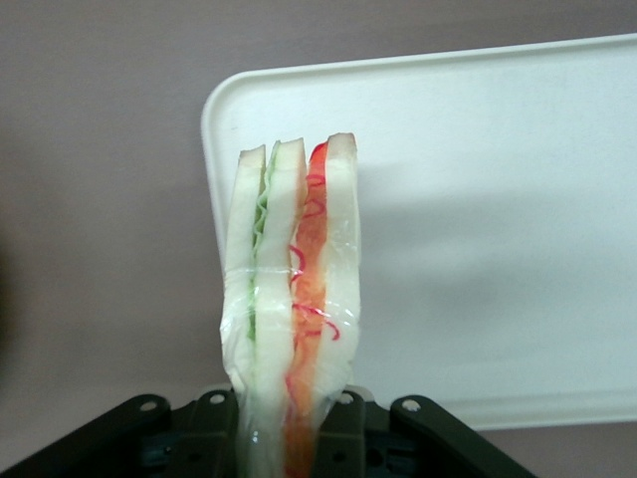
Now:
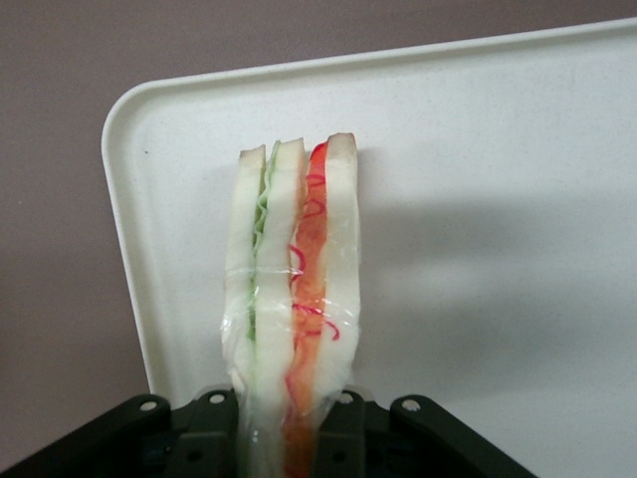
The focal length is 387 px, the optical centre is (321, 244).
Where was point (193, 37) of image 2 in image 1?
[277, 36]
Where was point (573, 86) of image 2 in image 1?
[566, 85]
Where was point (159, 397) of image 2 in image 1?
on the gripper
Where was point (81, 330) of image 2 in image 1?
[168, 275]
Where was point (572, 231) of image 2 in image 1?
[562, 195]
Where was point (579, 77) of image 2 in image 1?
[571, 78]
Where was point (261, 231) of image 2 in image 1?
moved
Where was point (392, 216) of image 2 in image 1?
[428, 182]
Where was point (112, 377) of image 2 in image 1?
[194, 315]
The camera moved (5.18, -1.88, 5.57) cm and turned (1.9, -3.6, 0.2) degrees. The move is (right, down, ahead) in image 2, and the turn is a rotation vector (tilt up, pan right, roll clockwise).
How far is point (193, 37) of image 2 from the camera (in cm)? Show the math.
Same point in image 1: (277, 36)
Lens distortion: small
Without the rotation = (277, 36) rotated by (-1.9, 3.6, -0.2) degrees = (301, 53)
Parallax in x = 301 - 193 = 108 px
Pixels from centre = 301 - 321 = -20 px
Depth = (focal length × move right - pixels from centre × move ahead) / parallax = (387 × 5.18 - (-20) × 5.57) / 108 = (2004.66 - (-111.4)) / 108 = 2116.06 / 108 = 19.6 cm
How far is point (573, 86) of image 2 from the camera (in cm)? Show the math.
Same point in image 1: (566, 85)
Lens distortion: small
Without the rotation = (566, 85) rotated by (-1.9, 3.6, -0.2) degrees = (597, 92)
Parallax in x = 597 - 573 = 24 px
Pixels from centre = 597 - 321 = 276 px
Depth = (focal length × move right - pixels from centre × move ahead) / parallax = (387 × 5.18 - 276 × 5.57) / 24 = (2004.66 - 1537.32) / 24 = 467.34 / 24 = 19.5 cm
